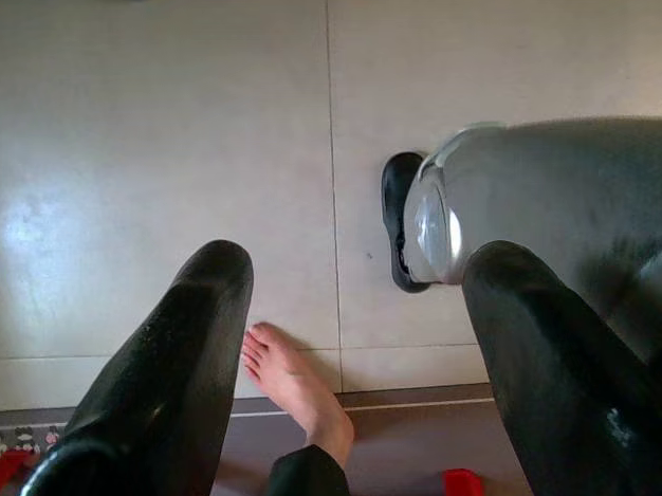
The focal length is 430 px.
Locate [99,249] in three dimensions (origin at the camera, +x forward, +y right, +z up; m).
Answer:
(0.607, -0.329, -0.002)

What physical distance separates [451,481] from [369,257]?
16.19 inches

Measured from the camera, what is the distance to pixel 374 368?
64.3 centimetres

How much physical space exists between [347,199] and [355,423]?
35.7cm

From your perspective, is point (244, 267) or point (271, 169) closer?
point (244, 267)

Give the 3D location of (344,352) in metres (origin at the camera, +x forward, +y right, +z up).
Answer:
(0.641, 0.020, -0.157)

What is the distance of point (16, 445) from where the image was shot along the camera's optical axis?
0.662m

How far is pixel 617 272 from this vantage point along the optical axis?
0.319 ft

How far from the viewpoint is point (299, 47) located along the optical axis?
1.794 feet

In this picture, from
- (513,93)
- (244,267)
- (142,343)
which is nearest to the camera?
(142,343)

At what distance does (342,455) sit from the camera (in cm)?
56.3

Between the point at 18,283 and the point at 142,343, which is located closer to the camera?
the point at 142,343

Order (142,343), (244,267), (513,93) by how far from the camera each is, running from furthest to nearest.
(513,93), (244,267), (142,343)

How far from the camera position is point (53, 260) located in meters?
0.612

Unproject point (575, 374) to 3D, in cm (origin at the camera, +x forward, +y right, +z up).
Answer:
(6.1, 3.5, -1.8)

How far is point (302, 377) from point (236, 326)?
22.48 inches

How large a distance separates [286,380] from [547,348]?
0.593 metres

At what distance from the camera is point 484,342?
0.093 metres

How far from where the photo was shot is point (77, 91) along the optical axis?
0.557 metres

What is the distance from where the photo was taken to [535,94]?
0.553m

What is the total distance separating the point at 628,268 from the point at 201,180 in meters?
0.551

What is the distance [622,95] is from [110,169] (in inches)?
27.15
